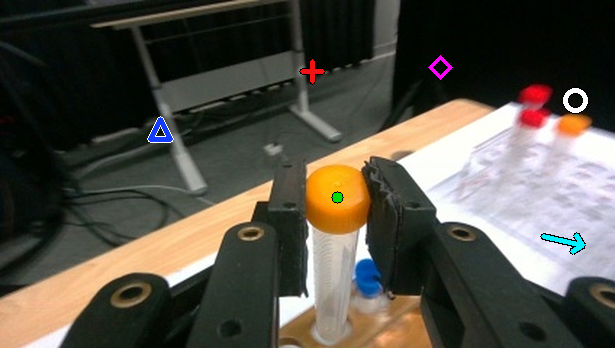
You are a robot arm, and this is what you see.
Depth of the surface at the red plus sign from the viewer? 236.9 centimeters
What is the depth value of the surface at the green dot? 8.2 centimeters
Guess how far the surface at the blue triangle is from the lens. 193.2 centimeters
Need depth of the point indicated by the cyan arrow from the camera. 31.0 centimeters
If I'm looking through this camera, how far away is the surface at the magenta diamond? 145.7 centimeters
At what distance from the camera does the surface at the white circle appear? 93.4 centimeters
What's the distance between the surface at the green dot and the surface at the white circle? 118.5 centimeters
